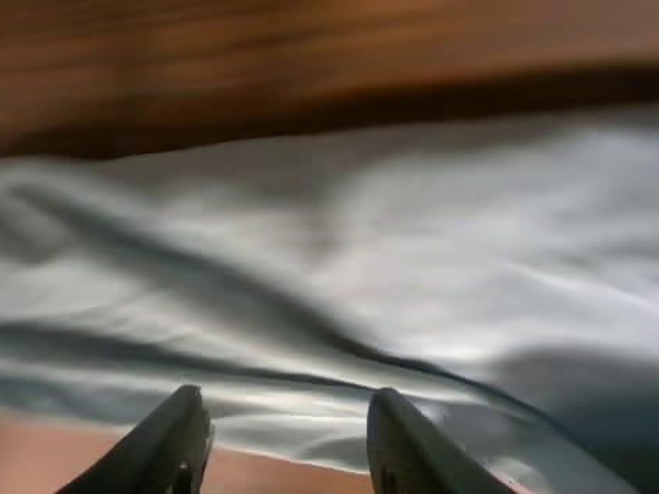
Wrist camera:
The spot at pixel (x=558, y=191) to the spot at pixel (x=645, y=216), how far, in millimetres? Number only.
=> 21
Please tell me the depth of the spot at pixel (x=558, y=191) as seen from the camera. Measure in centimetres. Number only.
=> 11.6
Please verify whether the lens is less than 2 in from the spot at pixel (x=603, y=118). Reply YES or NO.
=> NO.
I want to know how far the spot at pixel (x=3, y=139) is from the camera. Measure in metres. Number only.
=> 0.138
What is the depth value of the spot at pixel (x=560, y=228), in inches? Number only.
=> 4.7
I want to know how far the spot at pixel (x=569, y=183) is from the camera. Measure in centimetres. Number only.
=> 11.5
